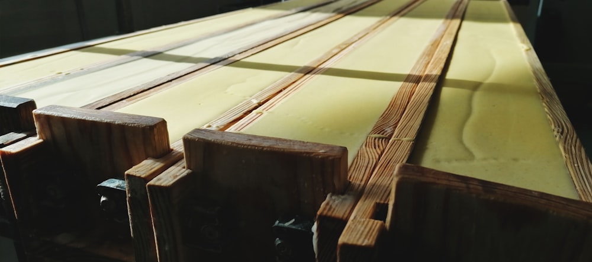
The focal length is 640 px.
**Question:** Which of these two is further from the camera: the wooden plank at [100, 140], the surface at [487, 205]?
**Answer:** wooden plank at [100, 140]

**Question:** If you measured straight from the surface at [168, 185] to the metal clamp at [113, 199] with a ruler, what would you get? Measure in cm.
**Answer:** 6.7

**Question:** how far between the wooden plank at [100, 140] and the surface at [261, 203]
Measure in cm.
**Answer:** 11.8

**Question:** How far does the surface at [168, 185] lie from the point of view of this shot? Measure in cm.
**Answer:** 37.1

